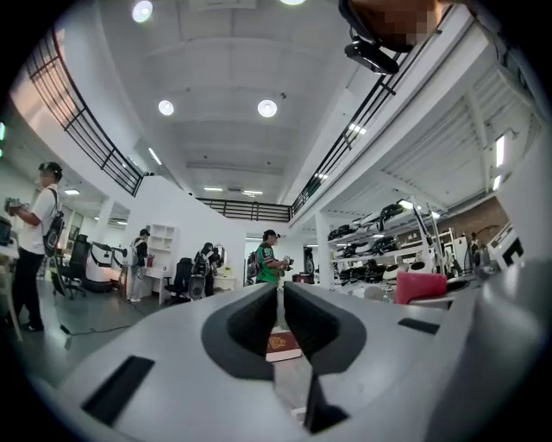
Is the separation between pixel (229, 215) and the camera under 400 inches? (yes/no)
Yes
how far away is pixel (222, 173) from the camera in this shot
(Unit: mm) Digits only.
5767
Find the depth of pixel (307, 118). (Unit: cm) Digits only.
356.0
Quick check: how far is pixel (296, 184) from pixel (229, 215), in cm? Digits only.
314.3
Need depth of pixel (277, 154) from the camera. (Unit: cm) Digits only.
503.1
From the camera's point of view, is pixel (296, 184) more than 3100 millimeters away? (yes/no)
Yes
